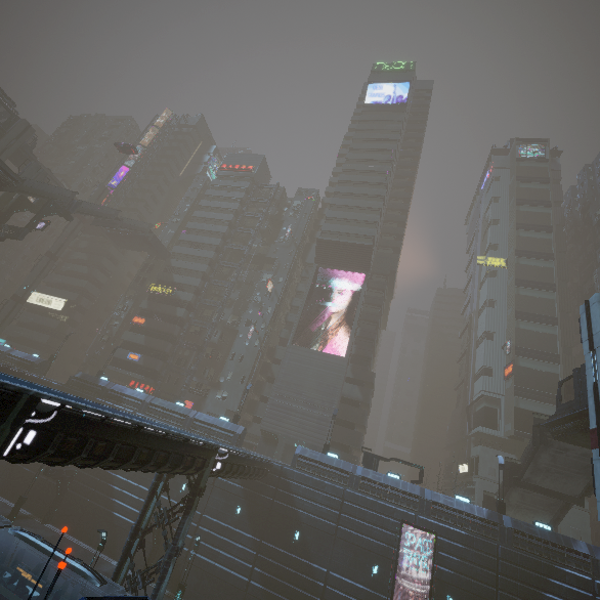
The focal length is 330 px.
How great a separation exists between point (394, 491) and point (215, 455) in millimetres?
18214

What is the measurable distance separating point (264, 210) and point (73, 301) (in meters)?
41.5

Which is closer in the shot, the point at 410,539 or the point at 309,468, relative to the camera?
the point at 410,539

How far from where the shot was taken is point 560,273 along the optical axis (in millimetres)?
56431

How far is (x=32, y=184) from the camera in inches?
1492

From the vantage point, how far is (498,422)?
47.9 m

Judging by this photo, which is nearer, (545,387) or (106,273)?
(545,387)

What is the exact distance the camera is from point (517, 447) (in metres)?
45.5

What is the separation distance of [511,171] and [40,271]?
300 ft

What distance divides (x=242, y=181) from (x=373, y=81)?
34930 mm

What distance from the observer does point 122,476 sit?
3359cm

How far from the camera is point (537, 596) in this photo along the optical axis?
80.3ft

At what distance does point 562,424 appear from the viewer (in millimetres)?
24931

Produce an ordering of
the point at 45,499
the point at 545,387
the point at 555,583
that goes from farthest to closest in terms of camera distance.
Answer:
1. the point at 545,387
2. the point at 45,499
3. the point at 555,583

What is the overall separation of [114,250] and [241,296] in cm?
3277

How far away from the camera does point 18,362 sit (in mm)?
42898

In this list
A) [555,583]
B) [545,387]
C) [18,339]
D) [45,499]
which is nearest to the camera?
[555,583]

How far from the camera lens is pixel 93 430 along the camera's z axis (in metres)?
10.6

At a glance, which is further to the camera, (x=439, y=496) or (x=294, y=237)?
(x=294, y=237)

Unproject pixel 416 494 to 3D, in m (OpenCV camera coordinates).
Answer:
(9.97, 16.72, 28.99)

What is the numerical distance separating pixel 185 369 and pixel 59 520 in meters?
21.8

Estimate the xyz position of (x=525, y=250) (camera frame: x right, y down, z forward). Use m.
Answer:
(38.08, -8.52, 56.49)

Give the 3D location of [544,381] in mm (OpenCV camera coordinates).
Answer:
(33648, 11162, 46597)
